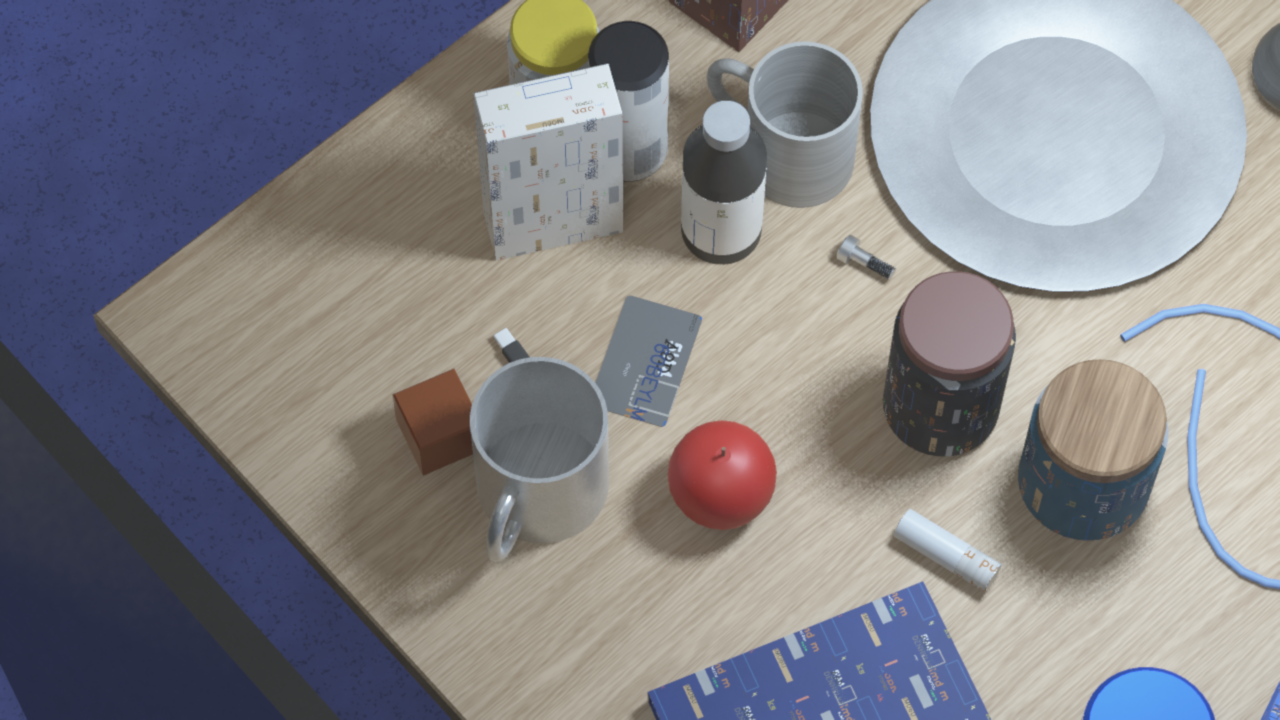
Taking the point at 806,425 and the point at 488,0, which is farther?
the point at 488,0

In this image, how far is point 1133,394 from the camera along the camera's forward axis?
7.245 feet

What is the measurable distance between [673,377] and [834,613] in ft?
0.647

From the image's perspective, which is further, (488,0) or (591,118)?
(488,0)

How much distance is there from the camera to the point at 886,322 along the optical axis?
2.348 meters

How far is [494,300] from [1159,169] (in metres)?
0.465

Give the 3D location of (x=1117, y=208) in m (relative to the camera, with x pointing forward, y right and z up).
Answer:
(2.380, 0.326, 0.103)

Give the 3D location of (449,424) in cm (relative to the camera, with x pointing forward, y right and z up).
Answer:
(226.8, -12.4, -4.2)

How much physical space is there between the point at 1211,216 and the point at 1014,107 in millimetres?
157

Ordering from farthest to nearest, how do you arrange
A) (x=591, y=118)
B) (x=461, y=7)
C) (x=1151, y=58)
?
(x=461, y=7) → (x=1151, y=58) → (x=591, y=118)

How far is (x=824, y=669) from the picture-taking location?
222.4cm

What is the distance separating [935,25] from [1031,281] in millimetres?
208

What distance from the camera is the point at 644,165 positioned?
2372 mm

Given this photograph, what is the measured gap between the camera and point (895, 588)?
2.267 m

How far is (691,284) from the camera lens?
236.0 cm

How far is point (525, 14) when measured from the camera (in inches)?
91.86

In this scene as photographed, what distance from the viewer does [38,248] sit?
3110 millimetres
